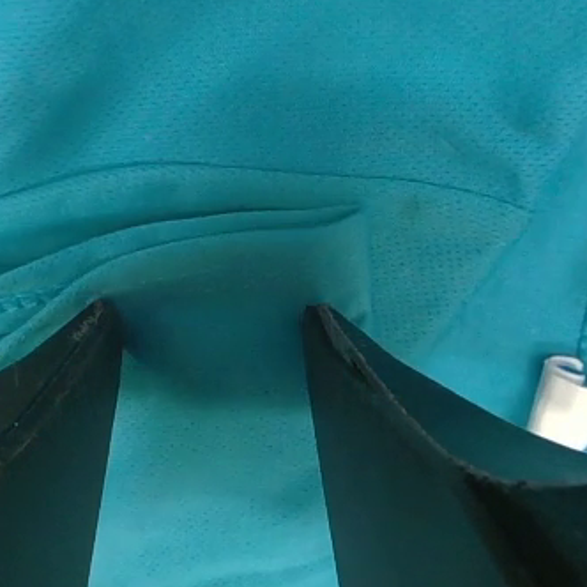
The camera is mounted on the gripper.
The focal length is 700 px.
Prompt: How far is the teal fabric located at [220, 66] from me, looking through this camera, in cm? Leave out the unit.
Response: 13.2

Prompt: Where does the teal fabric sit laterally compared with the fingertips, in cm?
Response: 0.2 to the right

